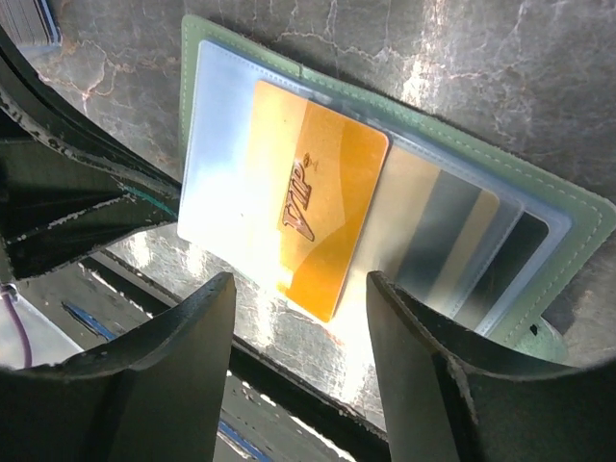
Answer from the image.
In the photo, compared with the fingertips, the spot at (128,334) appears lower.
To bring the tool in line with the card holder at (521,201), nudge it right.
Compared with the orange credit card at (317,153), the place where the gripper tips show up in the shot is lower.
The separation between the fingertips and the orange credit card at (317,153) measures 4.5 cm.
